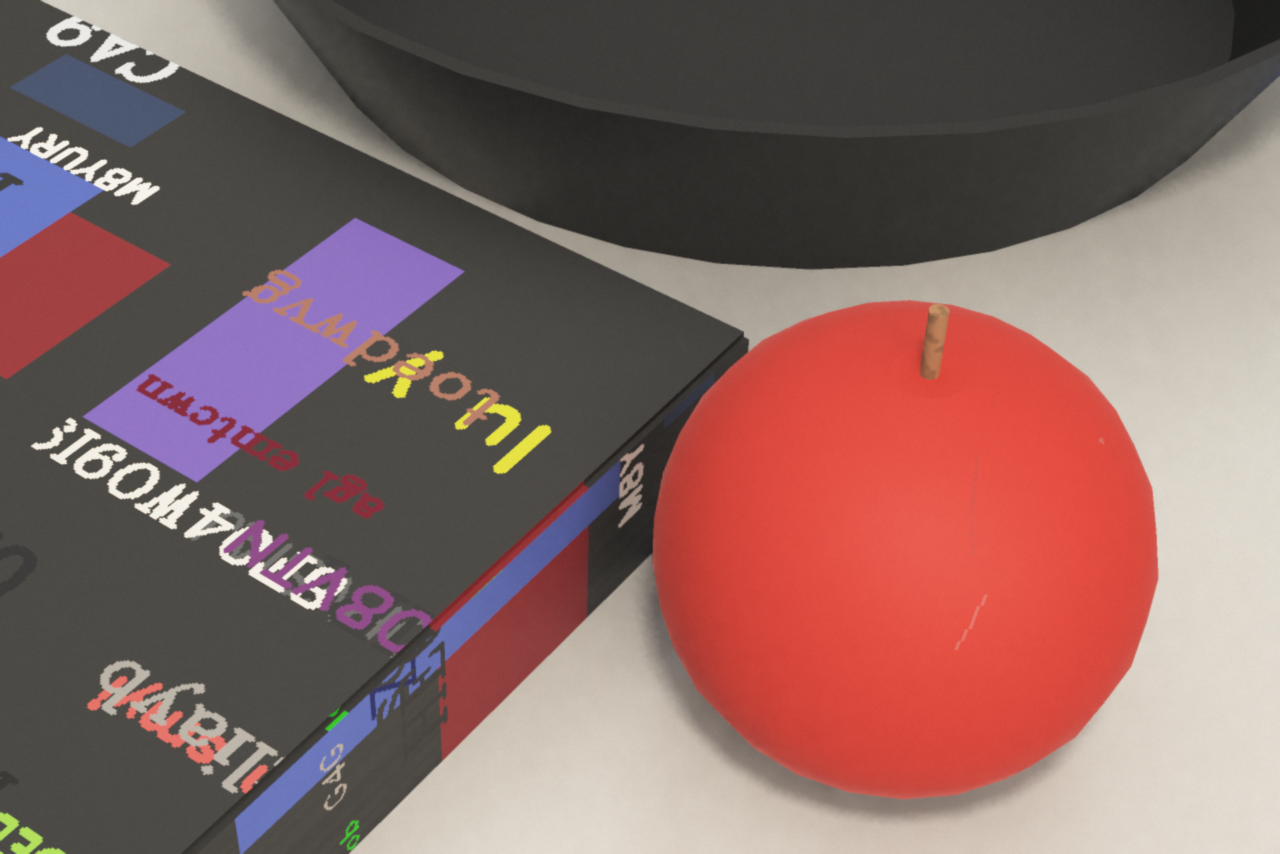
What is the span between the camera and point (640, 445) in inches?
12.66

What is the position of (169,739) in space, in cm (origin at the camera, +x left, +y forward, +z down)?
(5.8, 27.7, 3.9)

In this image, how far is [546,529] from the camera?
1.009 feet

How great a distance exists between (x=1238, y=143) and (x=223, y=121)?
0.191m

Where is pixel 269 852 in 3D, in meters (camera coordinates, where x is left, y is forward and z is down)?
(0.046, 0.280, 0.053)

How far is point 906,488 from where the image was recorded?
270 mm

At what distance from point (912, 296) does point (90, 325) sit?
0.141 metres

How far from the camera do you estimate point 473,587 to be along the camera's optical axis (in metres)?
0.299

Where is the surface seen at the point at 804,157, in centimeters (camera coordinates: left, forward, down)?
(-2.6, 35.3, -4.2)

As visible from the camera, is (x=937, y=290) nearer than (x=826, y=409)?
No

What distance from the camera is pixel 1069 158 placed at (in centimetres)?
36.7

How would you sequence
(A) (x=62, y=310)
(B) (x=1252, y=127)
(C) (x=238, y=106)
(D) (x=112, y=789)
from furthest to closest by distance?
1. (B) (x=1252, y=127)
2. (C) (x=238, y=106)
3. (A) (x=62, y=310)
4. (D) (x=112, y=789)

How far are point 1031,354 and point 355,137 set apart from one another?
0.173 meters

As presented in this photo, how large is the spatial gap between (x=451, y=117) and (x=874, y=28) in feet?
0.351

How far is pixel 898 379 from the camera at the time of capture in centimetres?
27.9

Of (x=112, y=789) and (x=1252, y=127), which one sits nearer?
(x=112, y=789)

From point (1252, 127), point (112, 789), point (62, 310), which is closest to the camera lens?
point (112, 789)

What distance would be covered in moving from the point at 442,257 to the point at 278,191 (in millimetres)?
32

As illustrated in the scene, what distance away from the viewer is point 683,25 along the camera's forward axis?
1.456 ft

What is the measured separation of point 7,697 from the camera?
281mm

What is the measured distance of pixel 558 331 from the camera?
13.25 inches

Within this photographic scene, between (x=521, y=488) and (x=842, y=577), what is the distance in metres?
0.059
